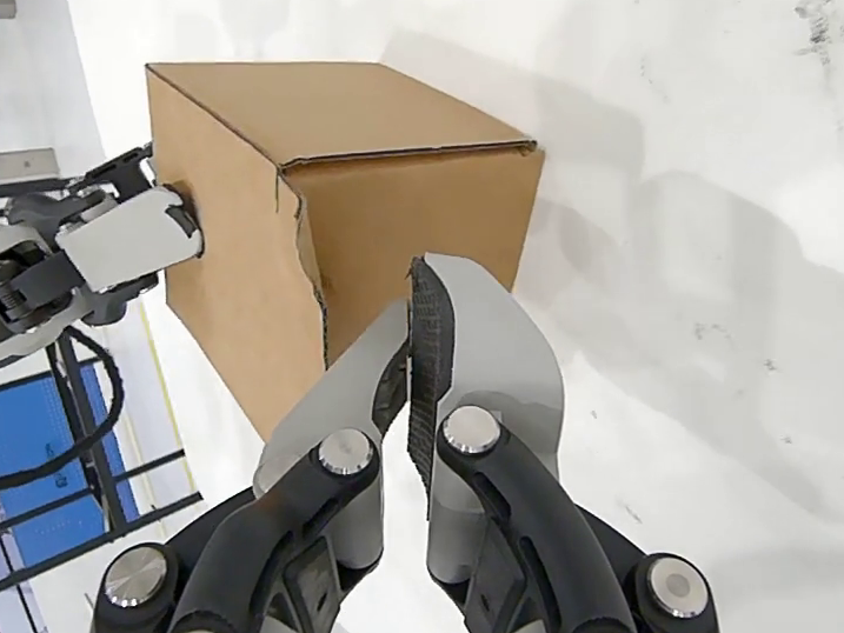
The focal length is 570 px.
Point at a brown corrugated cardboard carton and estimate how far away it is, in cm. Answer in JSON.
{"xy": [316, 179], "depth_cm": 12.1}
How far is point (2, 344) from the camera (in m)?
0.199
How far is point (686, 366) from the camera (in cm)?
13.9
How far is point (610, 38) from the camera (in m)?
0.133
